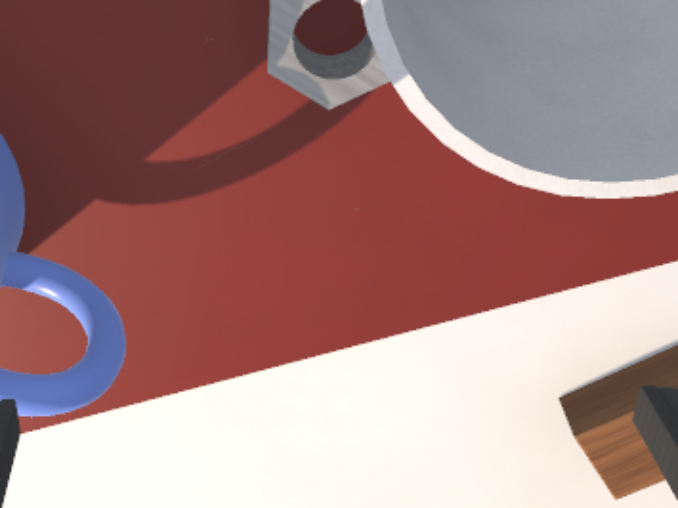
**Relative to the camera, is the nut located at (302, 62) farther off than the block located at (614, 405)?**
no

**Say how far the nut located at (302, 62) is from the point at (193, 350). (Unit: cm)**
10.7

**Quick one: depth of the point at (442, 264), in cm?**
28.7

